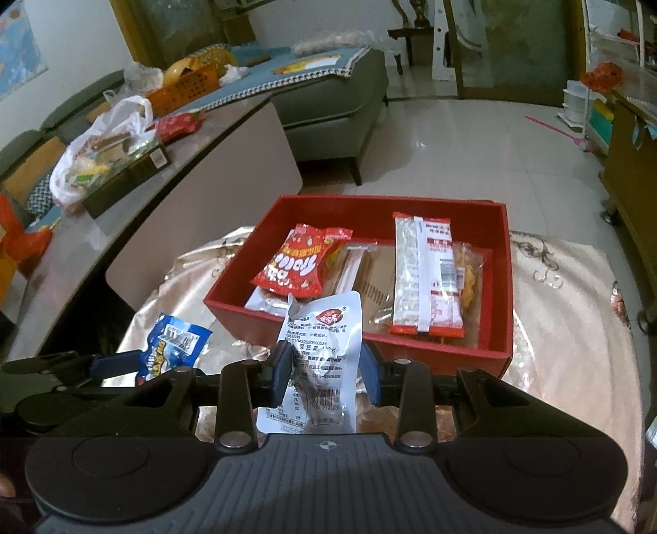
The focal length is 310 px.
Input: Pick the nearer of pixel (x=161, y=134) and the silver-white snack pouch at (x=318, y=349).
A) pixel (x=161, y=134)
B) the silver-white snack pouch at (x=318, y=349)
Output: B)
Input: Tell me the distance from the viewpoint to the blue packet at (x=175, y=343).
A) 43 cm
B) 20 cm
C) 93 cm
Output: B)
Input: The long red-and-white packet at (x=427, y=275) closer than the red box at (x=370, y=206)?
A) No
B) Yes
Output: B)
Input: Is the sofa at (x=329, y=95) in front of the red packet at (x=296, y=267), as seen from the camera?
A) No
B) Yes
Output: A)
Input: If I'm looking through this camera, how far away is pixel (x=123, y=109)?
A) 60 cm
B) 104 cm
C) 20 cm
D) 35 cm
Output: A)
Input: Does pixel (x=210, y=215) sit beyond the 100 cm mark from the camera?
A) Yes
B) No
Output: B)
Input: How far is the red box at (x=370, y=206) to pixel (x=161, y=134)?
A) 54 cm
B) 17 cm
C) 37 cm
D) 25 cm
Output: A)
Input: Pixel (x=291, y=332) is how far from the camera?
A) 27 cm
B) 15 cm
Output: B)
